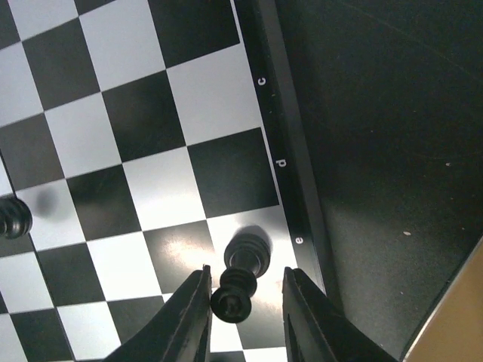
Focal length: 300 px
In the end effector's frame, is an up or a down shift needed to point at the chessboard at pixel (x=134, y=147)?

Up.

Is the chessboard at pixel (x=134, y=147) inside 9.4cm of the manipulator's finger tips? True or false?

True.

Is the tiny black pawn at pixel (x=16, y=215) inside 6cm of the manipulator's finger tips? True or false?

False.

